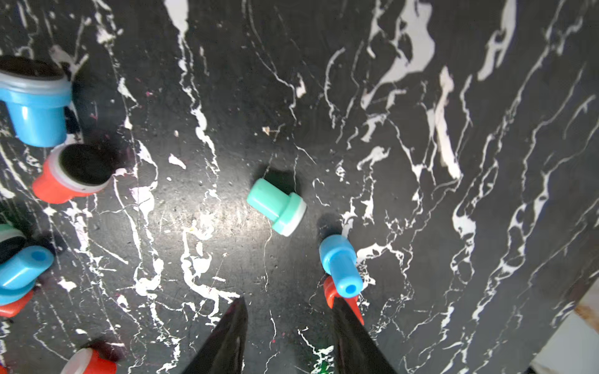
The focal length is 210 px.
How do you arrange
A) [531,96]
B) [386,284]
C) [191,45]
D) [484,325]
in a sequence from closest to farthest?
[191,45] → [531,96] → [386,284] → [484,325]

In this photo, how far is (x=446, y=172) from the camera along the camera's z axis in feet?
0.500

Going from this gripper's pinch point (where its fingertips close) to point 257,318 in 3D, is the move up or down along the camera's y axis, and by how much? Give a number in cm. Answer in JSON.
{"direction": "down", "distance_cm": 6.0}

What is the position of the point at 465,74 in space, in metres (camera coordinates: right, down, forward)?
(0.108, -0.066, 0.128)

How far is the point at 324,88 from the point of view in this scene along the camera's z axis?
0.124 m

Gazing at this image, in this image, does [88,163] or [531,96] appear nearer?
[88,163]

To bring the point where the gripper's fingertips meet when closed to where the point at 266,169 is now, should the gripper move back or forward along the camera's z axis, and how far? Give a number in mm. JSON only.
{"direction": "forward", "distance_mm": 45}

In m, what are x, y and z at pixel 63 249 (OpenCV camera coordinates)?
(-0.162, 0.040, 0.149)

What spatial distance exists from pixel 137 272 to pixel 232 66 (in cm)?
15.8

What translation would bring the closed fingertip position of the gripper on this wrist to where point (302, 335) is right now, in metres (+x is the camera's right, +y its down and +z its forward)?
(0.011, 0.085, 0.113)

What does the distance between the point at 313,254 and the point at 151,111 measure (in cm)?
14.3

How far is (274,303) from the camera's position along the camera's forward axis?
0.617ft

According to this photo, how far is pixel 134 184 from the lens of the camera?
0.136 metres

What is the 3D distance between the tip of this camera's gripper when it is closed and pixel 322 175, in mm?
81

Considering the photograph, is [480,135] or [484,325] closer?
[480,135]

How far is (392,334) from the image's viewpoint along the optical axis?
0.220 metres

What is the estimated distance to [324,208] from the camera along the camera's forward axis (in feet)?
0.509

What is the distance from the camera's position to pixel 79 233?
145 mm

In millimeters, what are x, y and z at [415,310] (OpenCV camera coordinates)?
(125, 113, 209)

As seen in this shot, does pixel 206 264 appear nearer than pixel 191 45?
No

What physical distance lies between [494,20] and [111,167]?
9.46 inches

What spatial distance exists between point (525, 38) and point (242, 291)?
0.820ft

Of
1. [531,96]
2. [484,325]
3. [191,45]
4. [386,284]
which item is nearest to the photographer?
[191,45]

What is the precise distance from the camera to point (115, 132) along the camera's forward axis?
123 mm

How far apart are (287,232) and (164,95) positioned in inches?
4.04

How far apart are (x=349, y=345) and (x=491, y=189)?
0.168 meters

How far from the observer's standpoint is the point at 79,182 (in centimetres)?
10.8
